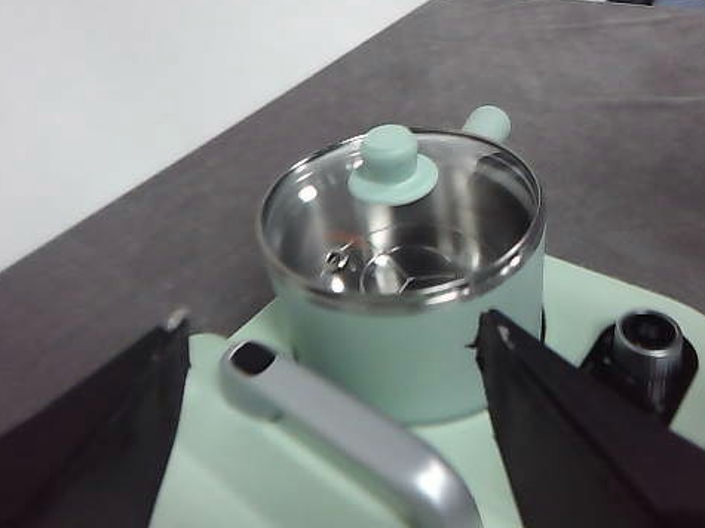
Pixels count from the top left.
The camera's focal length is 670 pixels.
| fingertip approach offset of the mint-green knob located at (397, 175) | 23.3 cm |
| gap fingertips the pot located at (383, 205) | 25.6 cm |
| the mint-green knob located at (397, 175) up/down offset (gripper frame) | down by 5.7 cm |
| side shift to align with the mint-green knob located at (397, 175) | right by 3.3 cm |
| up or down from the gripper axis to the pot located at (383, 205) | down |
